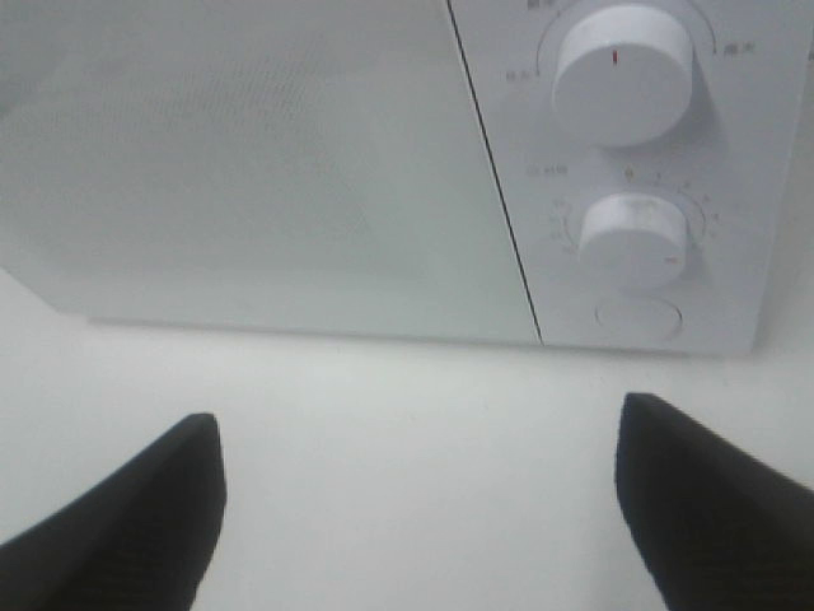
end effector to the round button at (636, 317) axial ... 15.6 centimeters
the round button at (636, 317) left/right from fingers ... 10.5 centimeters right
